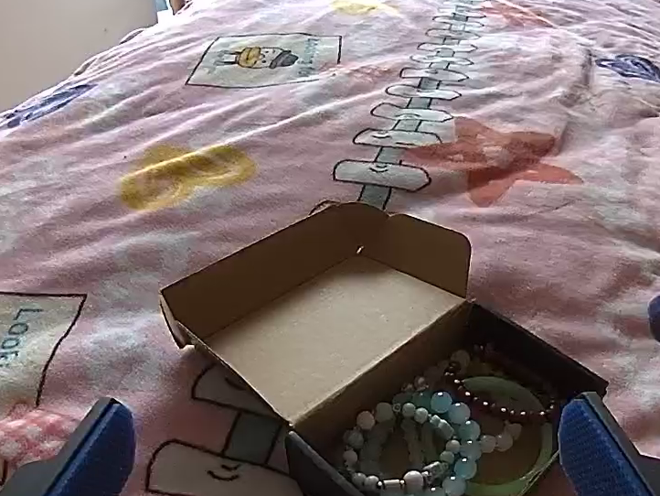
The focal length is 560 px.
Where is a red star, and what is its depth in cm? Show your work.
Pixel: (496, 159)
Edge pixels: (414, 149), (576, 182)
Span in the image = √((576 - 414)² + (182 - 149)²) = 165 px
True span ≈ 15.5 cm
Distance from the camera = focal length · true span / span in the image = 560 · 15.5 / 165 = 52.6 cm
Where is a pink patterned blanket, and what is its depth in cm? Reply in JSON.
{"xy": [623, 151], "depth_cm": 54.9}
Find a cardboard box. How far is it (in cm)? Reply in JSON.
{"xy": [349, 299], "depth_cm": 35.7}
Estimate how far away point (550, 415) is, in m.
0.29
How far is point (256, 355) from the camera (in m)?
0.32
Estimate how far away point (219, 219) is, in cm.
43.6
